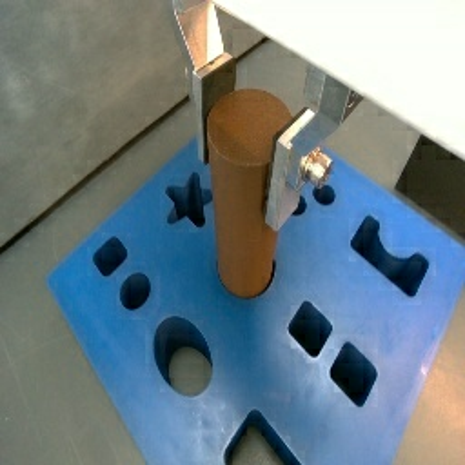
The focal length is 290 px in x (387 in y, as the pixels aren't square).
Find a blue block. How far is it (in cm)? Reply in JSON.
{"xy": [331, 364], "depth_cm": 17.8}
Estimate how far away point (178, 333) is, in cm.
21.6
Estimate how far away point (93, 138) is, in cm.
31.7
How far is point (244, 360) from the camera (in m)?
0.182
